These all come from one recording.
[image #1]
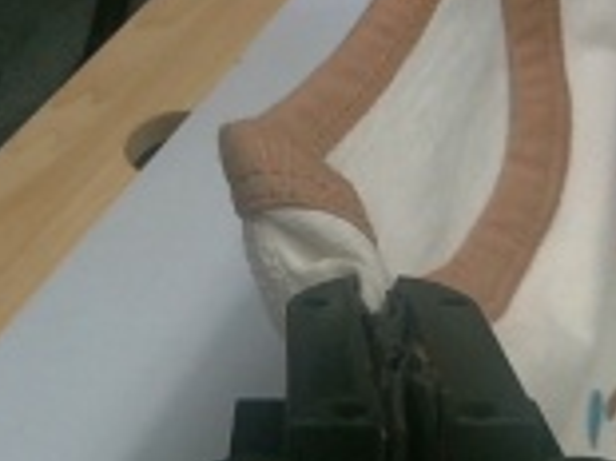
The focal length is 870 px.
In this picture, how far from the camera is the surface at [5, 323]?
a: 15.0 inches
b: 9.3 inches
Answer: a: 15.0 inches
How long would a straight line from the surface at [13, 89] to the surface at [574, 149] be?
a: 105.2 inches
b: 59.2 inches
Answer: b: 59.2 inches
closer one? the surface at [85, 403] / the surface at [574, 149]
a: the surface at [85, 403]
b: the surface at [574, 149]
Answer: b: the surface at [574, 149]
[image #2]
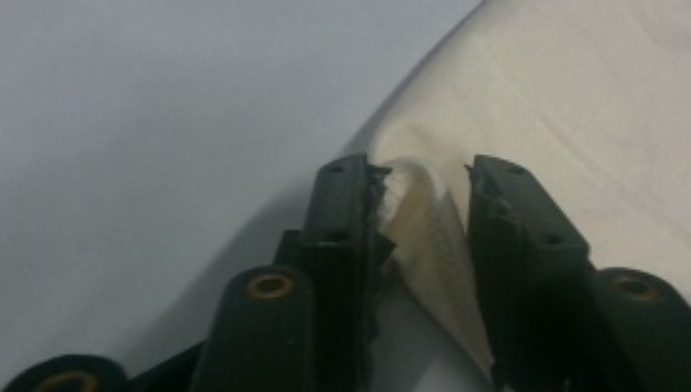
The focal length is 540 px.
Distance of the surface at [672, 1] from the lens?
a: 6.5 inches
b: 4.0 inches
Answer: a: 6.5 inches
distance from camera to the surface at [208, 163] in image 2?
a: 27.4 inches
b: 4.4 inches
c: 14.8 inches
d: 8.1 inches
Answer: b: 4.4 inches
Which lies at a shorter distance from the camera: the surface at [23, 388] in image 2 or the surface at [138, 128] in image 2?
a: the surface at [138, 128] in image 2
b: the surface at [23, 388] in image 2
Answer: b: the surface at [23, 388] in image 2
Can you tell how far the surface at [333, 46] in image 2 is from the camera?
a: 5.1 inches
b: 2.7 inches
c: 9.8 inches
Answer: a: 5.1 inches
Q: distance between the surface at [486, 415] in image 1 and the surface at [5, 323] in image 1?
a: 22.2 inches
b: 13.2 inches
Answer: b: 13.2 inches
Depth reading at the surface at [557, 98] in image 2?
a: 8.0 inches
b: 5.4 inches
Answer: b: 5.4 inches
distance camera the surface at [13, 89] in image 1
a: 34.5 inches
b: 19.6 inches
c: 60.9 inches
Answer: c: 60.9 inches
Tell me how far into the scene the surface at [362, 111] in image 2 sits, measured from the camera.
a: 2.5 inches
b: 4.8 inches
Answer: b: 4.8 inches
